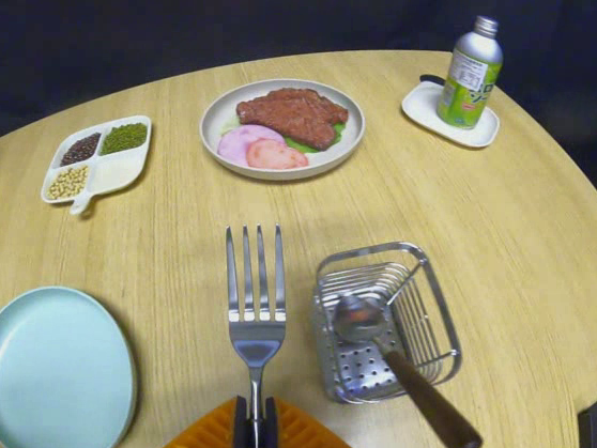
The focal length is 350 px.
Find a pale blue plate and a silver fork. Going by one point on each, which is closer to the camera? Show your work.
Pale blue plate: at (56, 361), depth ≈ 29.9 cm
Silver fork: at (264, 338), depth ≈ 15.7 cm
Depths: 15.7 < 29.9
Answer: silver fork
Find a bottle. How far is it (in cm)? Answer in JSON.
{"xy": [478, 57], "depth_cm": 29.1}
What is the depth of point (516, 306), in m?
0.277
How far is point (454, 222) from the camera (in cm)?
33.3
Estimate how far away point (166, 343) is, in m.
0.305
